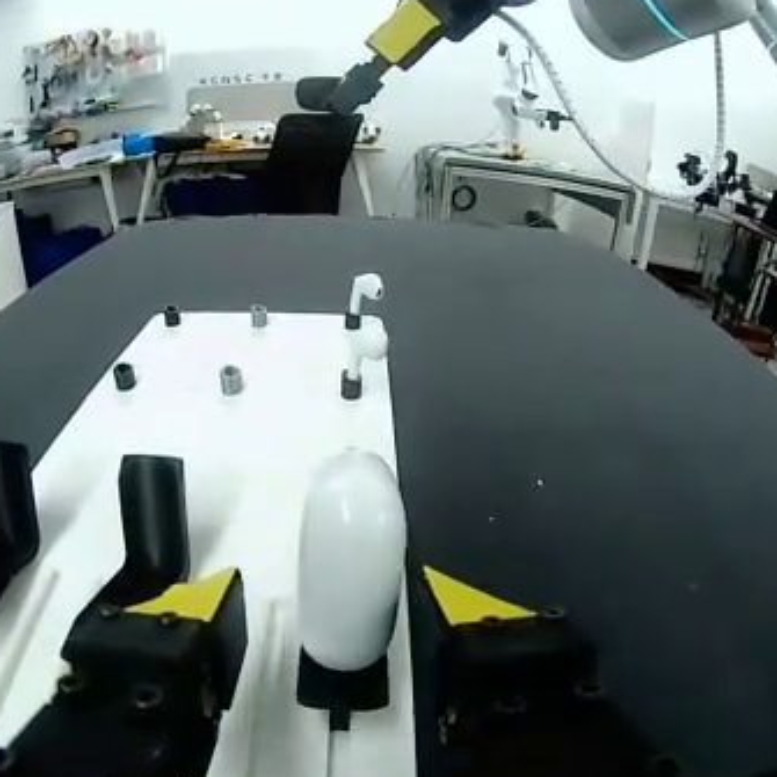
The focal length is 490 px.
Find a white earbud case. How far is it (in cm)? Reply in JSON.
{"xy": [351, 553], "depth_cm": 9.3}
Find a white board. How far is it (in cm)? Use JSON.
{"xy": [247, 418], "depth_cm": 22.6}
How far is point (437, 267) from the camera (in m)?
0.459
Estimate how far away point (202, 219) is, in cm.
64.9
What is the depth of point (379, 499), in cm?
9.7
